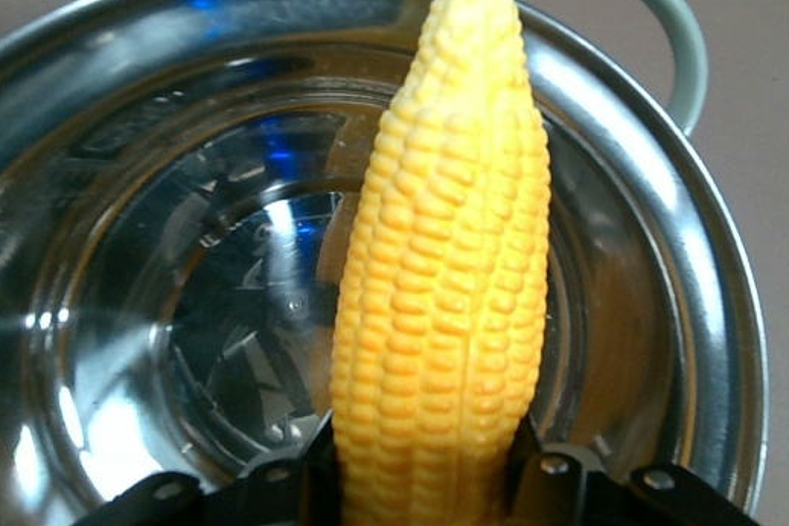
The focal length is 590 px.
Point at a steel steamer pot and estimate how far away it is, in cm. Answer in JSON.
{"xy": [178, 127], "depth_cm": 17.0}
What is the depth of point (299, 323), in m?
0.233
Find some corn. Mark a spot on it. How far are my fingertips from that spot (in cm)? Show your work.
Where the fingertips would meet: pixel (432, 413), depth ≈ 16.4 cm
Corn: pixel (442, 288), depth ≈ 11.5 cm
Forward = object depth − fingertip depth = 11.5 − 16.4 = -4.9 cm
Right of the fingertips ≈ 0.5 cm
Down from the fingertips ≈ -4.2 cm
Straight-line distance = √(forward² + right² + down²) = √((-4.9)² + 0.5² + (-4.2)²) = 6.5 cm
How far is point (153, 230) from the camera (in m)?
0.196
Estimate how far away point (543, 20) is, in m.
0.152
